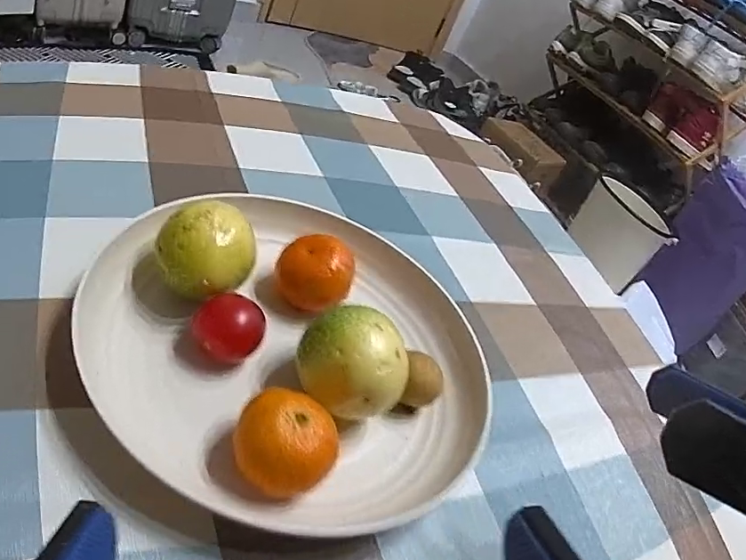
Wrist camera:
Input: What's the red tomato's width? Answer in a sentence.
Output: It measures about 3.9 centimetres.
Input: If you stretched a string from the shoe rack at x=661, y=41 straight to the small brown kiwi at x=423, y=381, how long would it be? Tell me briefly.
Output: About 197.3 centimetres.
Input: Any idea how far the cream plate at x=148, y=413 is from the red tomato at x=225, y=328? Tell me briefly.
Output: Straight line: 6.1 centimetres.
